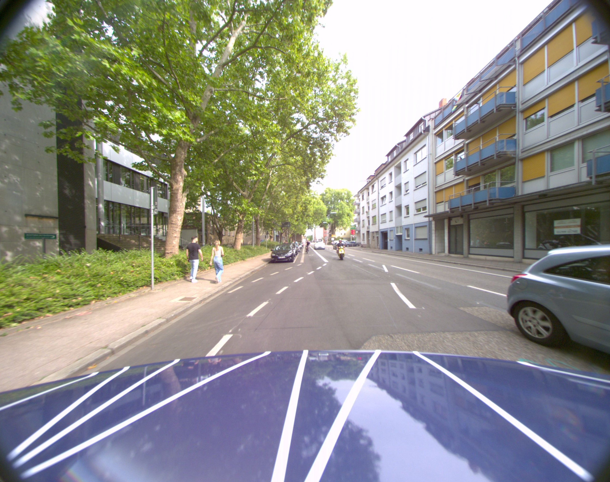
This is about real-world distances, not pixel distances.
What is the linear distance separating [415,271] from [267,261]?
11.4 m

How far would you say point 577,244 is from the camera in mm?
16388

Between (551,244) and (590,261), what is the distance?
20666 millimetres

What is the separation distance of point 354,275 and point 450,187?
1428 centimetres

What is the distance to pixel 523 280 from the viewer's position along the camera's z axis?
3363 mm

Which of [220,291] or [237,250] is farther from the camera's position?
[237,250]

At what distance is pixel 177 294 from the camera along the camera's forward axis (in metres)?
6.86

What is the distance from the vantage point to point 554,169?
10724 mm

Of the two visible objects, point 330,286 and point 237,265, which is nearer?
point 330,286

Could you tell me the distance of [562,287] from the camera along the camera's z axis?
8.89ft

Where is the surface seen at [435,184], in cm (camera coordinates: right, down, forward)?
(1227, -557, 2041)

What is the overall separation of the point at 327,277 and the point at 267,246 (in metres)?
25.2

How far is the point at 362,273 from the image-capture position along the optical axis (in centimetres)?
1083

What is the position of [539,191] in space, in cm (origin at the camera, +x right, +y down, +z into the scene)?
(1247, -278, 1146)

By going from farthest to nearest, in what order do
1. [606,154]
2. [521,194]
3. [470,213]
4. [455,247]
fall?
[455,247]
[470,213]
[521,194]
[606,154]

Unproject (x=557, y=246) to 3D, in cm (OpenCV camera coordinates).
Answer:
(1928, 22, 1642)

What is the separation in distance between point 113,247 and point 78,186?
159 inches

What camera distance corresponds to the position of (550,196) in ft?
33.9

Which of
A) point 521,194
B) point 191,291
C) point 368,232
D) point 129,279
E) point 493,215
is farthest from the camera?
point 368,232

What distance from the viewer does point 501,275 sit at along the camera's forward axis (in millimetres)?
3632

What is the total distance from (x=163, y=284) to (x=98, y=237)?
11.2 m

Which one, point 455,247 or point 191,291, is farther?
point 455,247

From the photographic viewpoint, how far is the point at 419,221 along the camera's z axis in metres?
23.3
